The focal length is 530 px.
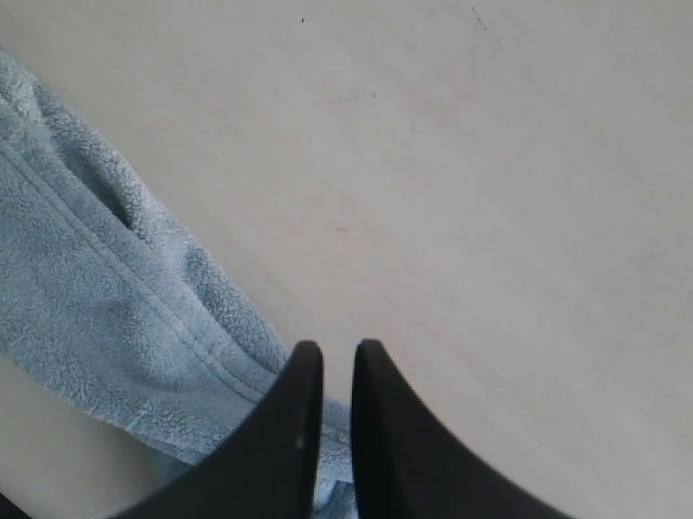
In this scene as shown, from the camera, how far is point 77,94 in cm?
34.7

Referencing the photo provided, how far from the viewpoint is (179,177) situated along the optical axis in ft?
1.15

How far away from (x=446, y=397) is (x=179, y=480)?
32.8 cm

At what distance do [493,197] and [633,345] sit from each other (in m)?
0.16

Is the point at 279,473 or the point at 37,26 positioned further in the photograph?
the point at 37,26

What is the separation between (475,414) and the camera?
37.2 cm

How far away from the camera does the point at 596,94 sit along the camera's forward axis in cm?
45.5

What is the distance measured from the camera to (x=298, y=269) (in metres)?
0.36

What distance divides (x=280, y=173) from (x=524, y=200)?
191 millimetres

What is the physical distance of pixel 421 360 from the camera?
14.56 inches

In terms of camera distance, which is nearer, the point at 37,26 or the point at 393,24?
the point at 37,26

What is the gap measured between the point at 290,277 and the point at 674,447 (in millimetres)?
319

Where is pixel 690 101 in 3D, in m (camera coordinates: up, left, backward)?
(0.123, -0.311, -0.484)

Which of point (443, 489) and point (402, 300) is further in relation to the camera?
point (402, 300)

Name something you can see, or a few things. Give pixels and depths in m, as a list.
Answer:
- table [487, 196]: 0.408 m
- towel [97, 314]: 0.291 m

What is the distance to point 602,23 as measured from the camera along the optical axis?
0.47 m

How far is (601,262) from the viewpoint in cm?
42.2

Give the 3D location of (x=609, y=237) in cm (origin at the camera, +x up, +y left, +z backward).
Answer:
(0.0, -21.1, -42.9)
